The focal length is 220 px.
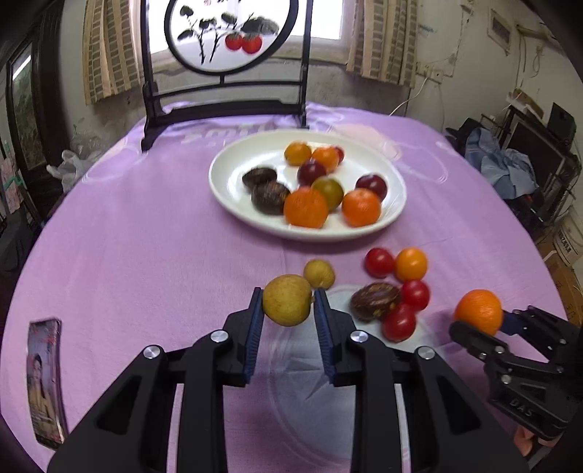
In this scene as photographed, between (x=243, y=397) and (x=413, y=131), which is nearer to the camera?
(x=243, y=397)

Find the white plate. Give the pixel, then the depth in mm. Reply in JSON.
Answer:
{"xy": [233, 189], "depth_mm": 272}

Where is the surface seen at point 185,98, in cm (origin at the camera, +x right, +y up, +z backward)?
(-50.6, 69.7, -86.3)

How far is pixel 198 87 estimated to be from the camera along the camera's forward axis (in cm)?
36.5

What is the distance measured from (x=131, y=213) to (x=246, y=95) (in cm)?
93.3

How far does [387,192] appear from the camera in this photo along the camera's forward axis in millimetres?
275

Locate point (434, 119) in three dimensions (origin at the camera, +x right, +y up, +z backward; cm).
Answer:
(85.4, 70.5, -96.5)

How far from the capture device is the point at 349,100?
950 mm

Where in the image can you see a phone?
[45,382]

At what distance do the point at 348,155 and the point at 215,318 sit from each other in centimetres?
31.1

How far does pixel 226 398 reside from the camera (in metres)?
0.129

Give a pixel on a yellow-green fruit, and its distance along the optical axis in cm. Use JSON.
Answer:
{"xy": [286, 300], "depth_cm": 11.2}

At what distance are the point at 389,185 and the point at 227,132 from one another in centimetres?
32.4

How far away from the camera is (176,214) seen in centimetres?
24.9

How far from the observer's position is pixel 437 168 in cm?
36.4

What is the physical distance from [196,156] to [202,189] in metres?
0.098

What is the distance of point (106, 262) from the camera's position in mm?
193

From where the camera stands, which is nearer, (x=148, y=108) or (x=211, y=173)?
(x=211, y=173)

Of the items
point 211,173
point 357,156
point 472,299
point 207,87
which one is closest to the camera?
point 472,299

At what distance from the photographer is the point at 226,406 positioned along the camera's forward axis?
12.4 cm
